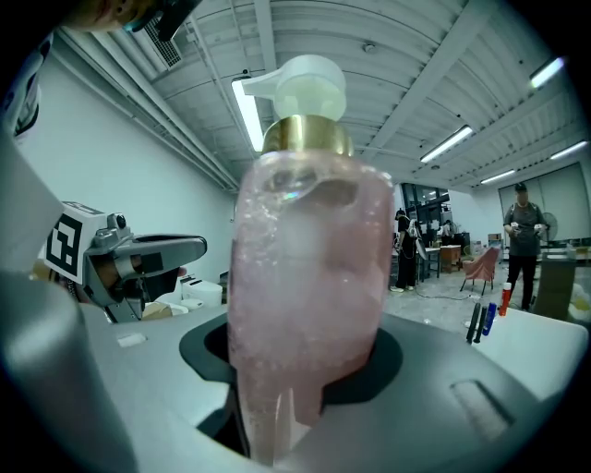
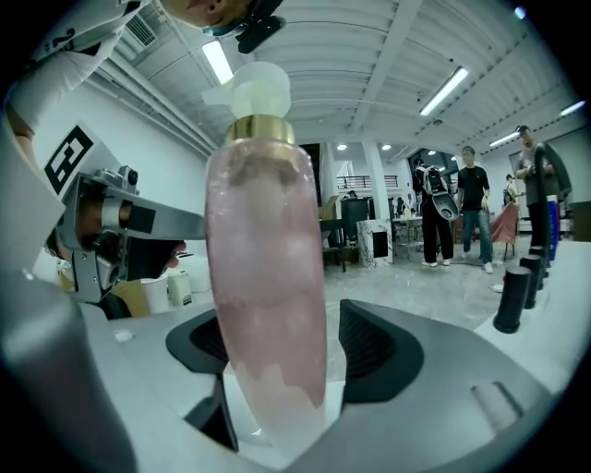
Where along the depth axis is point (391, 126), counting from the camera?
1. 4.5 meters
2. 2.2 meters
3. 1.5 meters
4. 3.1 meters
2. 2.2 meters
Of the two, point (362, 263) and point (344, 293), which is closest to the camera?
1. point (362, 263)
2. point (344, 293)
2. point (344, 293)
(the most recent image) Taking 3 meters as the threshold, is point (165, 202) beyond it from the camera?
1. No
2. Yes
1. No
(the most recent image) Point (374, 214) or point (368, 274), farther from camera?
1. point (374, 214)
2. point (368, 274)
1. point (374, 214)
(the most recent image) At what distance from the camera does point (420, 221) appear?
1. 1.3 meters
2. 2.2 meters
2. 2.2 meters
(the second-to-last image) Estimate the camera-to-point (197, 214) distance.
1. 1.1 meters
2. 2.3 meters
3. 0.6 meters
2. 2.3 meters
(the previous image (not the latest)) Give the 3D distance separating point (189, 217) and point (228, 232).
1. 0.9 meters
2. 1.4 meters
2. 1.4 meters
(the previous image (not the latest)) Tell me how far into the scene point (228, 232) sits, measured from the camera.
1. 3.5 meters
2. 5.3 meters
1. 3.5 meters
